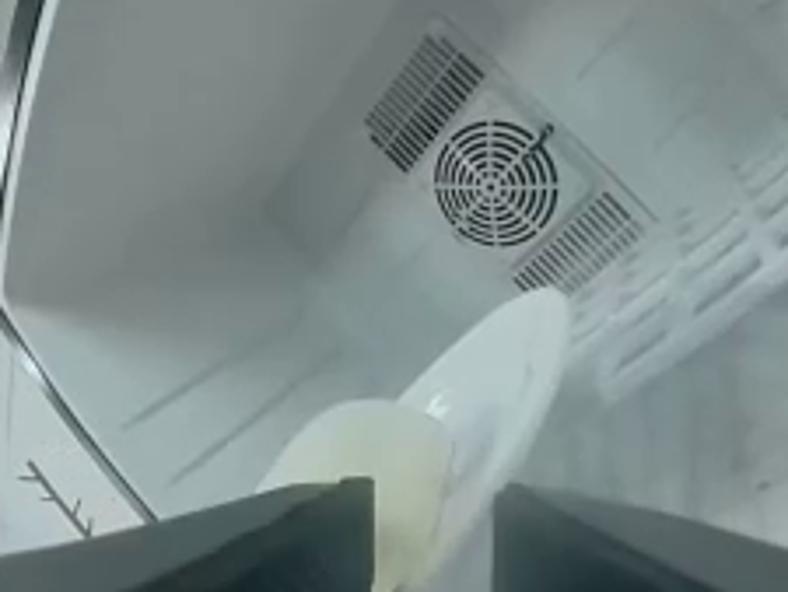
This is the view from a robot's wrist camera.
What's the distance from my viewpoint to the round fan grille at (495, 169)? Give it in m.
0.32 meters, roughly.

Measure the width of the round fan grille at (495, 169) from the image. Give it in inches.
It measures about 3 inches.

